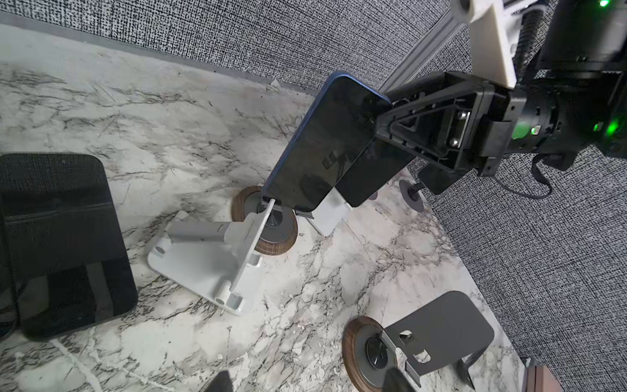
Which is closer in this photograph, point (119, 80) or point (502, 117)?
point (502, 117)

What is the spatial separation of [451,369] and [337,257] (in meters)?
0.26

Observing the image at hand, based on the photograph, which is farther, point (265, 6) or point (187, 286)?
point (265, 6)

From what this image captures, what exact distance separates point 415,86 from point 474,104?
0.212 feet

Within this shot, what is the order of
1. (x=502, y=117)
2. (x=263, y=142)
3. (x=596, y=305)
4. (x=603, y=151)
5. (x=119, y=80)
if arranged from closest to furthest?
(x=502, y=117) < (x=603, y=151) < (x=119, y=80) < (x=263, y=142) < (x=596, y=305)

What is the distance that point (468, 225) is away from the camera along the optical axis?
0.73m

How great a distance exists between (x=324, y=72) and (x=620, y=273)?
2.341 ft

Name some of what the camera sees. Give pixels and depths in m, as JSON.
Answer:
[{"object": "white stand", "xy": [205, 266], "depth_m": 0.278}]

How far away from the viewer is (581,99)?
260mm

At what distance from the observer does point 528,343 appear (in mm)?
660

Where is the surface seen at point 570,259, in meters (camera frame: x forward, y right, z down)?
(0.608, 0.547, 0.128)

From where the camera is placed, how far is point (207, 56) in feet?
1.61

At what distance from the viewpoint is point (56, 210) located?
22.8cm

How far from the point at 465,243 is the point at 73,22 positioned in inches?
33.45

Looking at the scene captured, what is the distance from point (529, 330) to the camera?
658 millimetres

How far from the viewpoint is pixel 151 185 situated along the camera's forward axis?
29.9 centimetres

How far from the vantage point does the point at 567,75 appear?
25.5cm

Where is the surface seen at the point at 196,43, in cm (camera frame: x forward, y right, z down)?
(46.8, -18.6, -22.3)
